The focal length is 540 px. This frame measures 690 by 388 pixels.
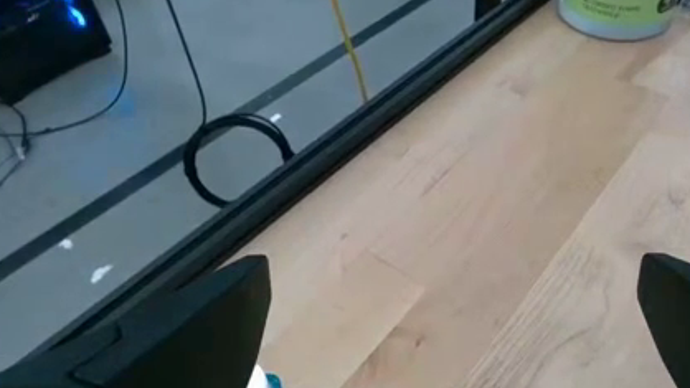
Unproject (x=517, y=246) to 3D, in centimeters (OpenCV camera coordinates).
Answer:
(10.9, 3.3, 32.7)

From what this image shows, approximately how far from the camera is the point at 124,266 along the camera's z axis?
1.50 metres

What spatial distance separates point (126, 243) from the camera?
1.56 metres

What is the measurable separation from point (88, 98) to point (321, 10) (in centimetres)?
100.1

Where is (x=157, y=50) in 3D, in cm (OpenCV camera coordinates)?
(-76.8, -59.6, 228.3)

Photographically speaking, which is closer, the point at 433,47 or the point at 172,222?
the point at 172,222

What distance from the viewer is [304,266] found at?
340 millimetres

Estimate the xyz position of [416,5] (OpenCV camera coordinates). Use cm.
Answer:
(32.0, -83.2, 231.6)

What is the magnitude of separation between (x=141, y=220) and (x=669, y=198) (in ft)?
4.94

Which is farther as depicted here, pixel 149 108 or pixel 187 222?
pixel 149 108

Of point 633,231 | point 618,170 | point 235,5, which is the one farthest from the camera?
point 235,5

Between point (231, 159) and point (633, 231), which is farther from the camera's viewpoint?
point (231, 159)

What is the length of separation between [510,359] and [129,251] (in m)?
1.42

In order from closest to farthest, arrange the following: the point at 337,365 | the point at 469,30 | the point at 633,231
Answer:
the point at 337,365, the point at 633,231, the point at 469,30

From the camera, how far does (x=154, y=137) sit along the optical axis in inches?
73.68

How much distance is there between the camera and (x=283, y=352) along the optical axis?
0.992 feet

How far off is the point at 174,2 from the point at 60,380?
2.79 metres

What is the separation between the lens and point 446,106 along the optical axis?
42.9 cm

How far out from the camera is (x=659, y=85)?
41.6 cm

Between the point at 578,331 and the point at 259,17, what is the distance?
2324 millimetres

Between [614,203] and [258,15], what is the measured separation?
228.0 centimetres

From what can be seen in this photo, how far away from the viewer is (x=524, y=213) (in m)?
0.34

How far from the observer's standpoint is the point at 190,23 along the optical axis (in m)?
2.42
